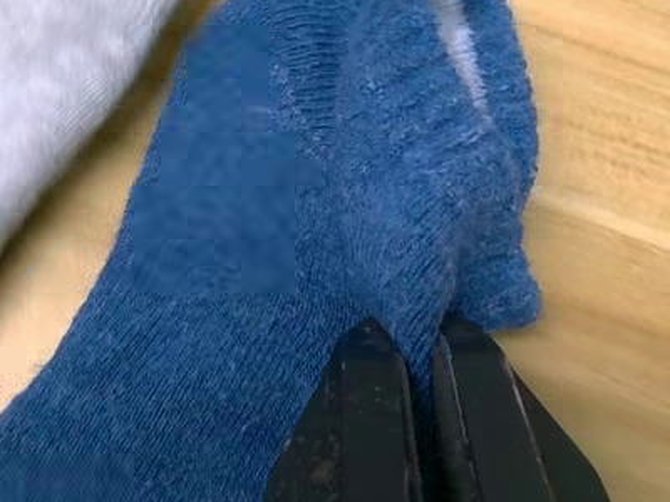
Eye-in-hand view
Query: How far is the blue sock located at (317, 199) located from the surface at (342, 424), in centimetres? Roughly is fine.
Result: 5 centimetres
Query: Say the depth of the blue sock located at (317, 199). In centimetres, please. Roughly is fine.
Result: 11 centimetres
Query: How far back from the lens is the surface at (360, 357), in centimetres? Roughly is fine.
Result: 8 centimetres
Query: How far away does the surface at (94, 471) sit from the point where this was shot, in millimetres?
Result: 90 millimetres
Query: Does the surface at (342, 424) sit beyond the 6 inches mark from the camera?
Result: No
